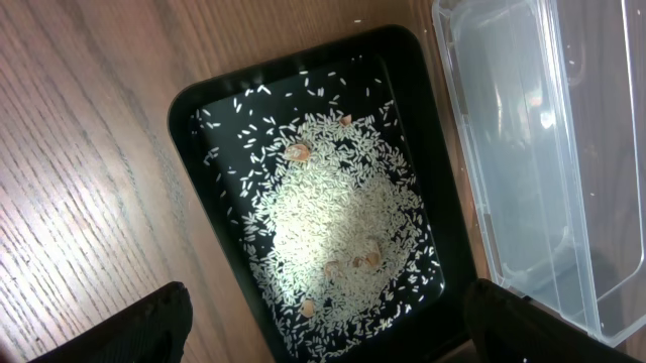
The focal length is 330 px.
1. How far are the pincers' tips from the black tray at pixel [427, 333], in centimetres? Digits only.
28
